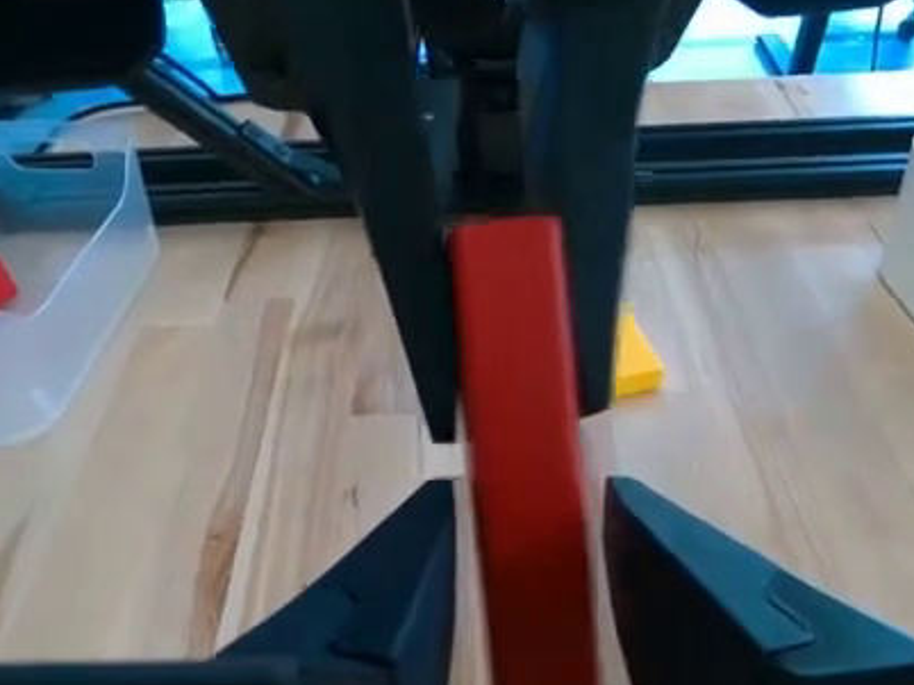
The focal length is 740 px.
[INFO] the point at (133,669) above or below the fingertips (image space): below
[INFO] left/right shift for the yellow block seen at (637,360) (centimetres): 7.7 right
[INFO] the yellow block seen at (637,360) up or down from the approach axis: down
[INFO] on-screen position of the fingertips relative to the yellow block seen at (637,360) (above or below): below
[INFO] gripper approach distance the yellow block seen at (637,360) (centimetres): 26.7
